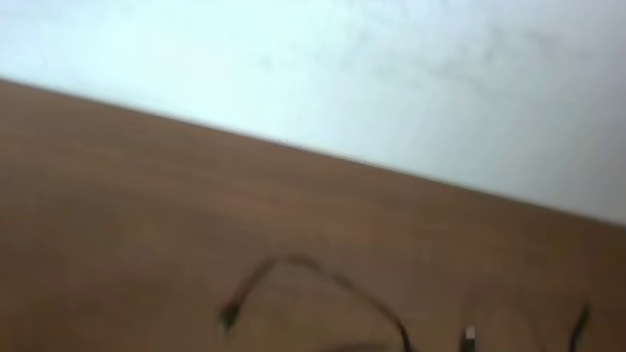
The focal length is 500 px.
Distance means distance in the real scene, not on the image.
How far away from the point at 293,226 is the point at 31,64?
0.389 metres

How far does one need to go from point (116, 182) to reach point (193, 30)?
192 mm

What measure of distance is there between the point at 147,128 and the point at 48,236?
0.202 m

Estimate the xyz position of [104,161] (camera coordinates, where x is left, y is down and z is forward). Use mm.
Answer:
(228, -16, 523)

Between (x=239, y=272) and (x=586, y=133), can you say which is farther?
(x=586, y=133)

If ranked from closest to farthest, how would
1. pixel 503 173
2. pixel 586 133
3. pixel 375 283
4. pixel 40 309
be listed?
pixel 40 309 → pixel 375 283 → pixel 586 133 → pixel 503 173

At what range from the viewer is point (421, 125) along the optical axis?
608 mm

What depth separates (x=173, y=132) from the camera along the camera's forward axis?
595 mm

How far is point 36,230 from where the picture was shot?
42.5 centimetres

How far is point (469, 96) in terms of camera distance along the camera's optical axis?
0.584 m

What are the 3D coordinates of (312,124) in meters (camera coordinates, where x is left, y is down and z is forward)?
(0.003, -0.062, 0.616)

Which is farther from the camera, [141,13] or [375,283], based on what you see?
[141,13]

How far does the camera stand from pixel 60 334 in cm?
35.4

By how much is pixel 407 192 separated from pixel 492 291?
152 mm

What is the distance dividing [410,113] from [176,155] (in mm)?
273

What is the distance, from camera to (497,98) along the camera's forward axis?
582mm

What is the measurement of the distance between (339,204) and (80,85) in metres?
0.355

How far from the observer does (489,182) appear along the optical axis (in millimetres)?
648

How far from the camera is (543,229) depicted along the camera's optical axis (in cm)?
61.6

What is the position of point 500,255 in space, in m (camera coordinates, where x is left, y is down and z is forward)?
(-0.197, 0.086, 0.558)

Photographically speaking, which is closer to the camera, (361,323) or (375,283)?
(361,323)

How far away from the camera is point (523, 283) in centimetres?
53.2

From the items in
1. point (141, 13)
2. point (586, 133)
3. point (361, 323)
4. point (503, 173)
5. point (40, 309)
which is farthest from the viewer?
point (503, 173)
